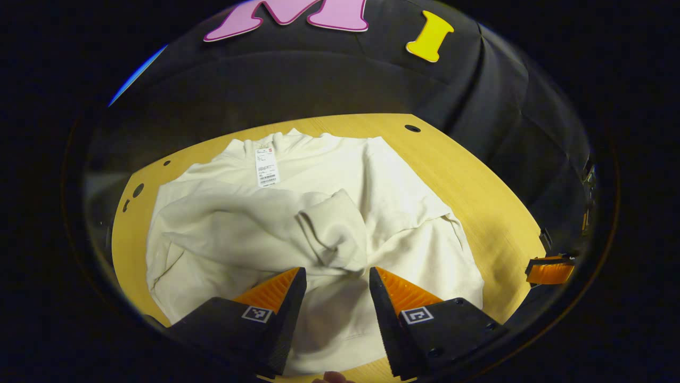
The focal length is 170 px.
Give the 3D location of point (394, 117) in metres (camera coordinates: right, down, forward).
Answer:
(0.186, -0.290, 0.513)

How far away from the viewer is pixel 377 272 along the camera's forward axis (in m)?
0.12

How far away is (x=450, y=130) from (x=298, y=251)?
0.72m

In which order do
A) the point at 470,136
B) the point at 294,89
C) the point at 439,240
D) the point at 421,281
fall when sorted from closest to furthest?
the point at 421,281 → the point at 439,240 → the point at 294,89 → the point at 470,136

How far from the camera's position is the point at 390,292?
9.3 cm

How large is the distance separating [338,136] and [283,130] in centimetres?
14.6

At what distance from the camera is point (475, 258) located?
0.19m

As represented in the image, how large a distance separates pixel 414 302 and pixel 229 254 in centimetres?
18.5

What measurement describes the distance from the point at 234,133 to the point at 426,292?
1.778ft

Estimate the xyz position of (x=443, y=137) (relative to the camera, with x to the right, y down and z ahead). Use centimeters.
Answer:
(34.5, -20.4, 46.7)

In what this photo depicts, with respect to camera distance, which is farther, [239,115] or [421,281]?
[239,115]

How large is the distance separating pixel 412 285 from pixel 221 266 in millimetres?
198

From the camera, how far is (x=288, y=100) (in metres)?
0.34

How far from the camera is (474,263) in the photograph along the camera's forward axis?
0.17 metres

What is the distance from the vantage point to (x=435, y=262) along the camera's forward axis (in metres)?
0.16

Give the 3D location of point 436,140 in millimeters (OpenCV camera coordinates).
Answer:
(297, -179, 442)

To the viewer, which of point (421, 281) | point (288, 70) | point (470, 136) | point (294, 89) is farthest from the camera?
point (470, 136)

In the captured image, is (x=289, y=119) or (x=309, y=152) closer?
(x=309, y=152)

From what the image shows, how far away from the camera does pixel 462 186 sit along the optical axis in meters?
0.31

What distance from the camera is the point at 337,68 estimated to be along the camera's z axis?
0.29 m

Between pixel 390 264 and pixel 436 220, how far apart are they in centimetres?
10.8

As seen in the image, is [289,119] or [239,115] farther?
[289,119]

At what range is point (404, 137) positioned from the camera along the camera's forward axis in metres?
0.42
